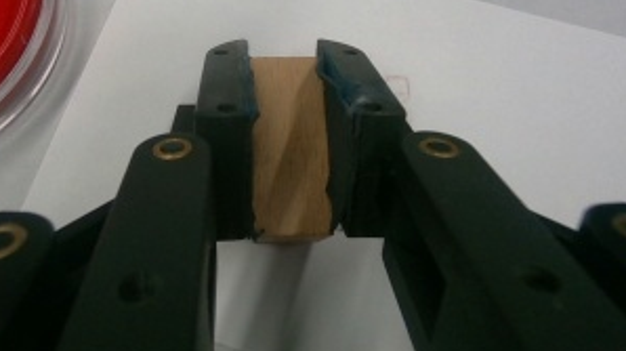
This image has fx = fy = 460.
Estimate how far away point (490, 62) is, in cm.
11.8
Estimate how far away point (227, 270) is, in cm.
10.0
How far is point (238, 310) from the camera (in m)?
0.098
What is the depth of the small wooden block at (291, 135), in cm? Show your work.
True size ≈ 3.9 cm
Opposite edges: (291, 57), (291, 240)
Size in pixels = 240 - 57 = 183 px
Depth = focal length * true size / size in pixels = 460 * 3.9 / 183 = 9.8 cm
